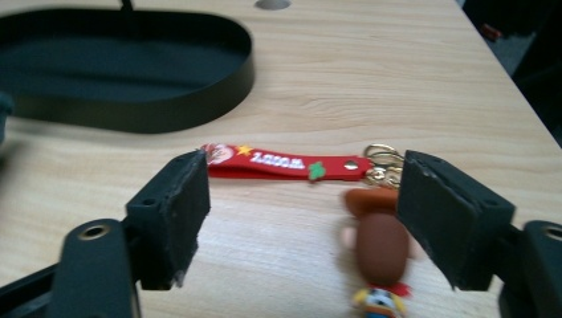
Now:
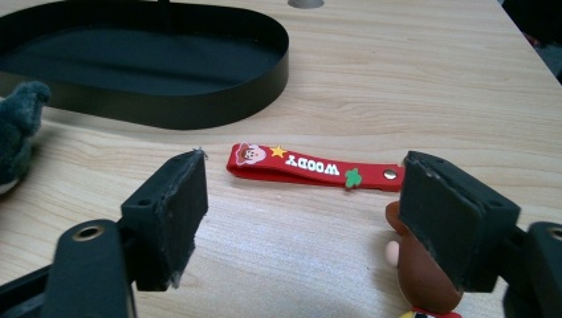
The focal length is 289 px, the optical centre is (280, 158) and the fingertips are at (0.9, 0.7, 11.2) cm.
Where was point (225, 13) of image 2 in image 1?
[191, 19]
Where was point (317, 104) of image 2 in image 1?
[283, 102]
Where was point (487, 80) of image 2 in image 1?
[442, 72]
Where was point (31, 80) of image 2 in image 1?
out of view
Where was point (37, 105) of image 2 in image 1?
[1, 117]
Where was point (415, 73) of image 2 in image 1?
[376, 69]
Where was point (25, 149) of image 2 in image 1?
out of view
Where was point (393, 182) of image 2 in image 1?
[353, 172]
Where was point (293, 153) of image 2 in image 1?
[259, 150]
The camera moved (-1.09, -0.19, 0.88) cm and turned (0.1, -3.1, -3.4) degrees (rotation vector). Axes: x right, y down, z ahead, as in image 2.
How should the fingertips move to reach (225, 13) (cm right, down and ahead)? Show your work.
Same point in image 1: (191, 19)
Lens distortion: small
With the camera's turn undone = (191, 19) rotated by (-0.1, 3.1, 3.4) degrees = (216, 17)
Parallax in x = 216 - 225 = -9 px, too small to triangulate
Estimated depth ≈ 29.3 cm
Right of the camera = (x - centre x) · depth / focal length = (225 - 280) · 29.3 / 289 = -5.6 cm
Down from the camera = (y - centre y) · depth / focal length = (13 - 158) · 29.3 / 289 = -14.7 cm
From the fingertips = (right, down, depth) - fingertips = (-5.6, -14.7, 29.3) - (0.9, 0.7, 11.2) = (-6.5, -15.4, 18.1) cm
Would closing now pinch that exact spot? no
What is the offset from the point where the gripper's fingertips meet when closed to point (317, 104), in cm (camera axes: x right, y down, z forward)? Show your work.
Same point in image 1: (283, 102)
Lens distortion: small
With the camera's turn undone = (283, 102) rotated by (-0.1, 3.1, 3.4) degrees = (302, 103)
Parallax in x = 302 - 317 = -15 px
Pixels from centre = 302 - 280 = 22 px
Depth = (focal length · move right - pixels from centre · move ahead) / parallax = (289 · (-1.09) - 22 · 0.88) / (-15) = (-315.01 - 19.36) / (-15) = -334.37 / (-15) = 22.3 cm
Right of the camera = (x - centre x) · depth / focal length = (317 - 280) · 22.3 / 289 = 2.9 cm
Down from the camera = (y - centre y) · depth / focal length = (104 - 158) · 22.3 / 289 = -4.2 cm
From the fingertips = (right, down, depth) - fingertips = (2.9, -4.2, 22.3) - (0.9, 0.7, 11.2) = (2.0, -4.9, 11.1) cm
Would closing now pinch that exact spot? no
